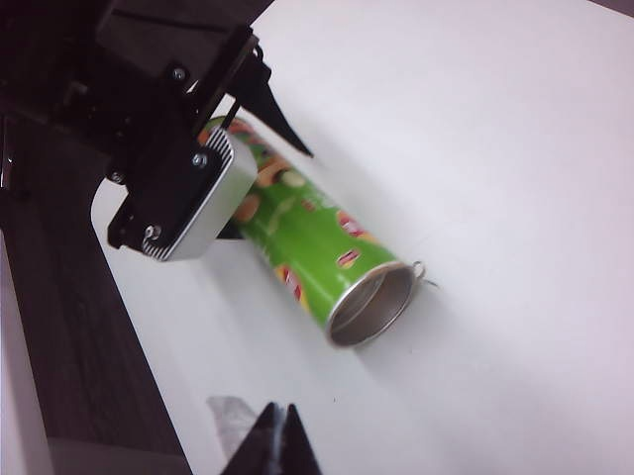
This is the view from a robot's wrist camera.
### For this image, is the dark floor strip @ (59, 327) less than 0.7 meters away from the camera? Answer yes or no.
no

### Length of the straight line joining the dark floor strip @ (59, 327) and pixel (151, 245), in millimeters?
Looks like 1535 millimeters.

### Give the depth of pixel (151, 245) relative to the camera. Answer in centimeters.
It's roughly 23.1 centimeters from the lens.

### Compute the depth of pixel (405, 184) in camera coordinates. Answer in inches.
The depth is 14.1 inches.

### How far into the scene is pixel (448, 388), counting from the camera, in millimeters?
Close to 286 millimeters.

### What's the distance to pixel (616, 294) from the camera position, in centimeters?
26.8 centimeters, roughly.

